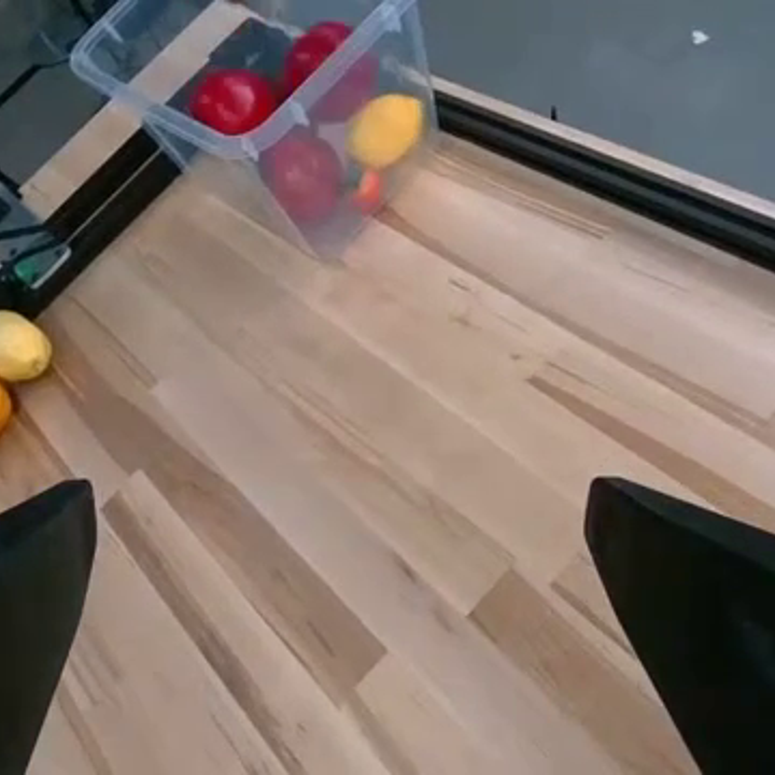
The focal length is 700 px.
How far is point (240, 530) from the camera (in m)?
0.47
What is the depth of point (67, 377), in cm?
60.7
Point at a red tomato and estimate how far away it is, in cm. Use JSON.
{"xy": [302, 168], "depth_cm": 46.5}
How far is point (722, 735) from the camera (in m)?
0.08
